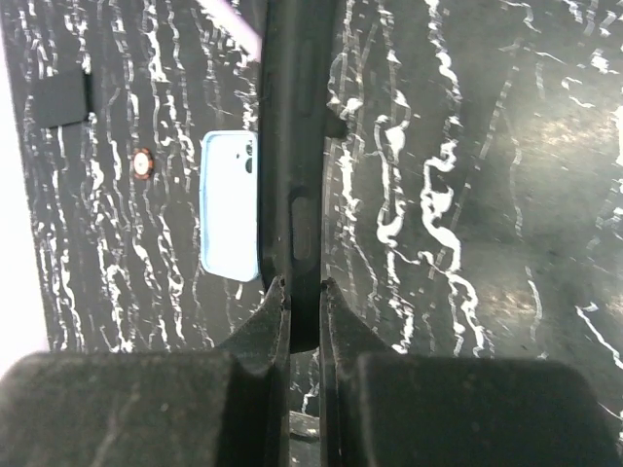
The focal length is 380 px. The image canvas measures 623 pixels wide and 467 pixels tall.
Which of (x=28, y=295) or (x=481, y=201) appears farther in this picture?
(x=28, y=295)

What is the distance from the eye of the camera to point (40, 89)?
0.598 metres

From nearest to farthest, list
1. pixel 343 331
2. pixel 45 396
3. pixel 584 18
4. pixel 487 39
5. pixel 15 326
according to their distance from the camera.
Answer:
1. pixel 45 396
2. pixel 343 331
3. pixel 584 18
4. pixel 487 39
5. pixel 15 326

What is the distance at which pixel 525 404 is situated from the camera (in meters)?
0.032

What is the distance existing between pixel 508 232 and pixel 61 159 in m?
0.628

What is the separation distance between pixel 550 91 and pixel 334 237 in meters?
0.191

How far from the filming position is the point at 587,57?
0.762 ft

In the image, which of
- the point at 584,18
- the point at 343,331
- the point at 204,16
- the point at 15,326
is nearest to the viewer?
the point at 343,331

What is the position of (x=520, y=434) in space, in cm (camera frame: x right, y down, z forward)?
(1.7, 1.6, 3.0)

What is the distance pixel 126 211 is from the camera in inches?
20.03

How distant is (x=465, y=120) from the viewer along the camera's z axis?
0.896ft

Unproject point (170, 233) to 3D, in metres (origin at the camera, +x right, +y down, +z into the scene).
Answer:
(-0.172, -0.004, 0.463)

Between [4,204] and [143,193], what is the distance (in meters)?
0.379

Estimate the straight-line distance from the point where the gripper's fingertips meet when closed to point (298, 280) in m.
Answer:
0.034

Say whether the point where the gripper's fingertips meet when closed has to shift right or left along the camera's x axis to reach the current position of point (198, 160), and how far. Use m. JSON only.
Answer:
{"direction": "left", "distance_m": 0.126}

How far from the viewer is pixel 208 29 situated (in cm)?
39.6

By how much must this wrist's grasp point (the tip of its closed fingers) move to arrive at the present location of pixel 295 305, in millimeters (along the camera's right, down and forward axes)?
(-4, 1, -31)

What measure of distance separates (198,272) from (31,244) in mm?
438

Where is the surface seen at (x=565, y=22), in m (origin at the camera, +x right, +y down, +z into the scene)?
(0.159, -0.134, 0.236)

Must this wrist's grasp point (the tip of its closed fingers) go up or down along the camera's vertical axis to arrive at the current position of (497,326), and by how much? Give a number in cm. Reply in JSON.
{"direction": "down", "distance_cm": 4.5}

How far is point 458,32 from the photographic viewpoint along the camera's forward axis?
26.9cm

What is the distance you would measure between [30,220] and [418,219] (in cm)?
68.9

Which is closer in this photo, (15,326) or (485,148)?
(485,148)

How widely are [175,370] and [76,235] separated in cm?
65.9

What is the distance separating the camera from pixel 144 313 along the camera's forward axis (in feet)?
1.680

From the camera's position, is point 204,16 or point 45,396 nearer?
point 45,396

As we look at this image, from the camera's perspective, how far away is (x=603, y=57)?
0.228 metres
